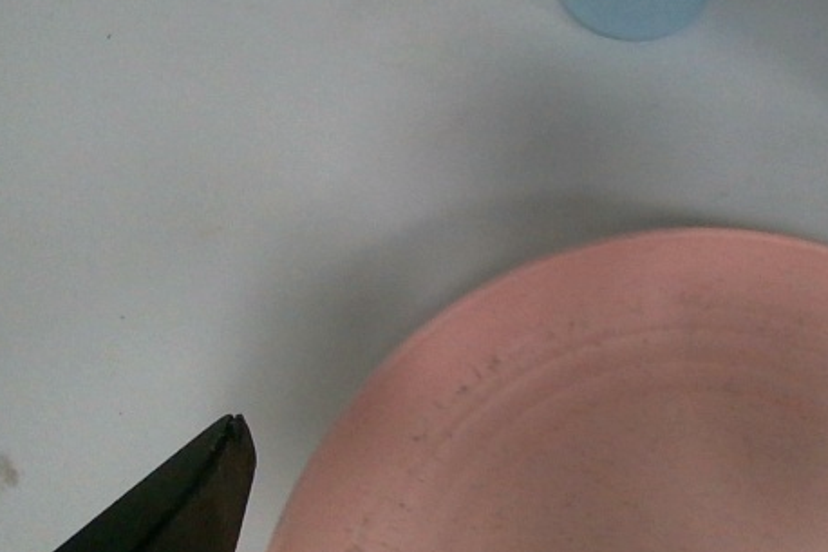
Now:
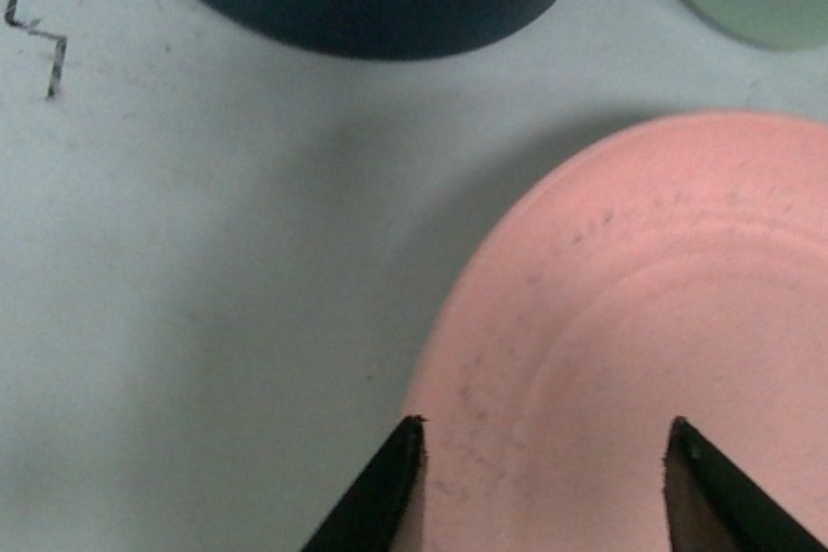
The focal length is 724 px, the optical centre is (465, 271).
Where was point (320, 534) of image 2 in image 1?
on the gripper
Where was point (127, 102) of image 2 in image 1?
out of view
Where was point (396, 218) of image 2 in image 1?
out of view
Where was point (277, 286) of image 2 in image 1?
out of view
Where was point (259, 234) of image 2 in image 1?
out of view
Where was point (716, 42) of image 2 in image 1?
out of view
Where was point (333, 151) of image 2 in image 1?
out of view
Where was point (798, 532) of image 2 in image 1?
on the gripper
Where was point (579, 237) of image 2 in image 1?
out of view
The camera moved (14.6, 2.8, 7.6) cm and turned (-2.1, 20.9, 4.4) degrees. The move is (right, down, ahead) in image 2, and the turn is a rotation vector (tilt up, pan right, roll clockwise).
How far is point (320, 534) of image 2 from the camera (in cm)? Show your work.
In image 1: it moves with the camera, so can't triangulate
Depth by eye ~ 7.6 cm
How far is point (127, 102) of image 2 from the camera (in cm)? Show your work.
In image 1: out of view, so can't triangulate
Depth by eye ~ 18.4 cm
